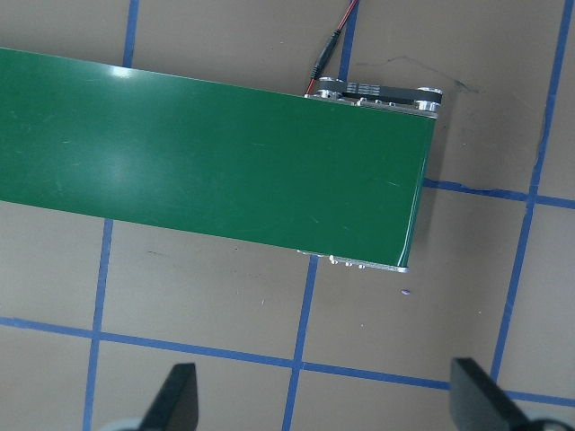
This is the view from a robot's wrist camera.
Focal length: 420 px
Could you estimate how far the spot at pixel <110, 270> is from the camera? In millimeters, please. Approximately 491 millimeters.
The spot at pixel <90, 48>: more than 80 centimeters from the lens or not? no
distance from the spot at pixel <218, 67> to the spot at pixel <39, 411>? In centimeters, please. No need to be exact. I get 47 centimeters.
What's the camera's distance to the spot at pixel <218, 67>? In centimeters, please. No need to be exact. It's about 47 centimeters away.
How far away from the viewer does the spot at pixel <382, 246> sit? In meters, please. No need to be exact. That's 0.41 meters.
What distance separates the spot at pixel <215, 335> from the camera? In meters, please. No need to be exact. Approximately 0.50 meters.
